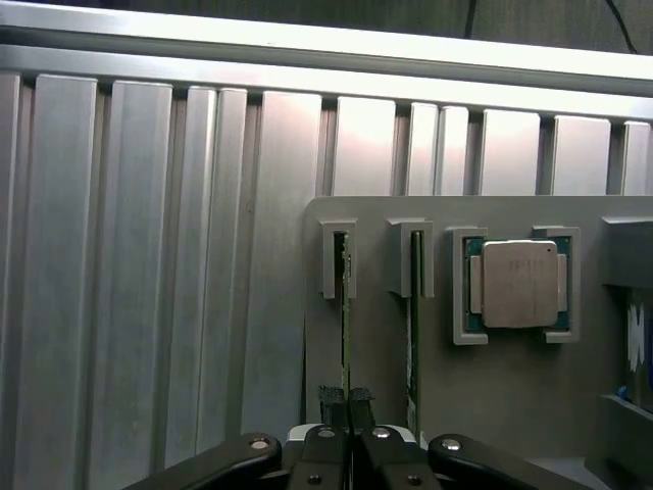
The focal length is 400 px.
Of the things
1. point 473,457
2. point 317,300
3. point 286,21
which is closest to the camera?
point 473,457

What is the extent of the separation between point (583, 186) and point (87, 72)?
0.27 m

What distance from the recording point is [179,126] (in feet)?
0.70

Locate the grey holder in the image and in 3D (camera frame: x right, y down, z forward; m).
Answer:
(387, 357), at (0.032, 0.056, 0.207)

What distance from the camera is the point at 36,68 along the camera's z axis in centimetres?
20.9

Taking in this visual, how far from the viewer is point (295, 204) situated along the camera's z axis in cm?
21.3

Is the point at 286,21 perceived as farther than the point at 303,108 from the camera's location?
Yes

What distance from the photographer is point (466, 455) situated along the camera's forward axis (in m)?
0.09

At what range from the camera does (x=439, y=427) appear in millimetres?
208

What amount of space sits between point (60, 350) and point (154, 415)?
0.199 ft

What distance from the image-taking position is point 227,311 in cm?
21.4

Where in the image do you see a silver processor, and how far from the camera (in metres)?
(519, 285), 0.195 metres

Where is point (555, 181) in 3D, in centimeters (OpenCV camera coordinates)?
(12.5, -3.7, 21.7)

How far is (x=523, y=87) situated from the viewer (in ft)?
0.71

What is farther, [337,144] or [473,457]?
[337,144]

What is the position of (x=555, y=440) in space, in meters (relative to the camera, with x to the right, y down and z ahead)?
(0.122, 0.102, 0.211)

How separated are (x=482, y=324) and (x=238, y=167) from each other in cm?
14.9

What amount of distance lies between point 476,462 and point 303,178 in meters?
0.16

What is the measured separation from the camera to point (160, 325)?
0.700ft

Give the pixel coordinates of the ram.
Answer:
(344, 296)
